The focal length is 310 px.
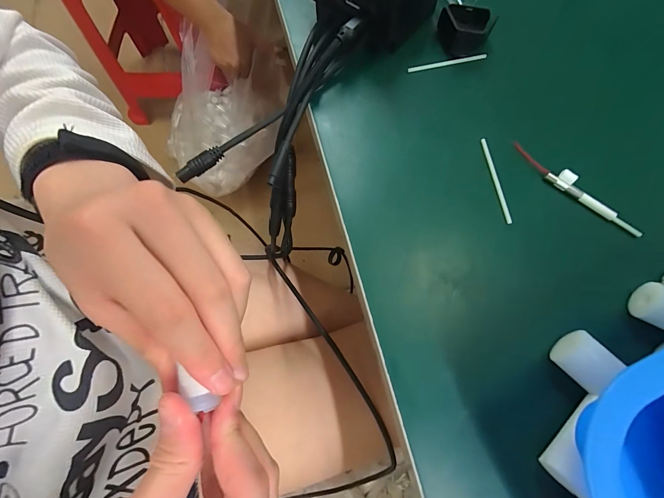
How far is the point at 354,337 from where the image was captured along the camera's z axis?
339mm

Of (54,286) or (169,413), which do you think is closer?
(169,413)

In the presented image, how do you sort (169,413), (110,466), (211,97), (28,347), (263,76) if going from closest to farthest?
1. (169,413)
2. (28,347)
3. (110,466)
4. (263,76)
5. (211,97)

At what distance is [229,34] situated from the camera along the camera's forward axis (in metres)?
0.59

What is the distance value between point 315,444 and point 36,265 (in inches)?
10.41

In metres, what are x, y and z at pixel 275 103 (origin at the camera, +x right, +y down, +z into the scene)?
(-0.159, -0.409, 0.861)

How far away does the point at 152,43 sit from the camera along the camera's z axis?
1124 millimetres

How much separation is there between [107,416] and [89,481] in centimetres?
5.2

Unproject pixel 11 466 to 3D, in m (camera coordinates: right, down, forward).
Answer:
(-0.211, 0.143, 0.202)

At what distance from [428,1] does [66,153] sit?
0.26 metres

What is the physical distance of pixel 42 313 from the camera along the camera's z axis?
214mm

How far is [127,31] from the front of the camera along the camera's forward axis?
1046mm

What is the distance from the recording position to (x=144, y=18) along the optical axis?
3.477 ft

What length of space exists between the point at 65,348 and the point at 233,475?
17.8 cm

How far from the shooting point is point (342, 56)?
211 mm

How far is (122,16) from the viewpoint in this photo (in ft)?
3.29

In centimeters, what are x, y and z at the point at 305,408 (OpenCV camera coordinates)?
(-2.4, 14.7, 28.2)

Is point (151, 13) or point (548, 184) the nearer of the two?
point (548, 184)

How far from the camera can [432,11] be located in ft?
0.80

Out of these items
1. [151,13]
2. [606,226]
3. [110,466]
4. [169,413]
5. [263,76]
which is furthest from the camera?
[151,13]

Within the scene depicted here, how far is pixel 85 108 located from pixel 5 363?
0.18m

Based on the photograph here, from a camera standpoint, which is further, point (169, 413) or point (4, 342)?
point (4, 342)

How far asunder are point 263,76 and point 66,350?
0.78 metres
